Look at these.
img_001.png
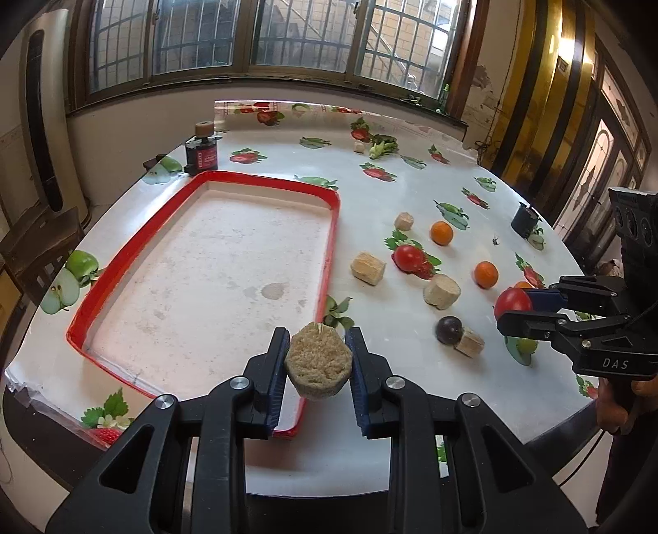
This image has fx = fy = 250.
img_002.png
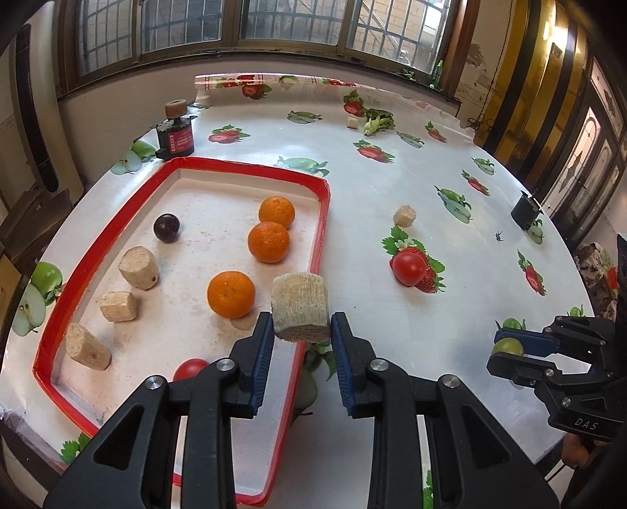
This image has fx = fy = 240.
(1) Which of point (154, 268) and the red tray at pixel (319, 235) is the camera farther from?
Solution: red tray at pixel (319, 235)
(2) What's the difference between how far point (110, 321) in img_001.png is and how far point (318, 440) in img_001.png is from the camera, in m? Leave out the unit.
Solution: 0.028
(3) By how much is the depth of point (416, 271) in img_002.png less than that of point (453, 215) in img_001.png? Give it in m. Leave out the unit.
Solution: 0.211
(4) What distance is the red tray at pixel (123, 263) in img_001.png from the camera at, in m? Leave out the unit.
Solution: 0.204
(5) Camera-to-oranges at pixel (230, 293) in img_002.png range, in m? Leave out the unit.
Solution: 0.160
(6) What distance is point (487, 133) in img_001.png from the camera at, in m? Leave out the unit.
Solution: 1.195
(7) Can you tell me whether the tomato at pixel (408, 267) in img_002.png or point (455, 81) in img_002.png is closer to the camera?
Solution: tomato at pixel (408, 267) in img_002.png
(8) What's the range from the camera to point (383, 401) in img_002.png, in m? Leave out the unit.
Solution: 0.061
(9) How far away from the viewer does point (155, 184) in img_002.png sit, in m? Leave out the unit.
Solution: 0.242
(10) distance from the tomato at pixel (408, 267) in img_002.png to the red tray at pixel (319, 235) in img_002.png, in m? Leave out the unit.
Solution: 0.087
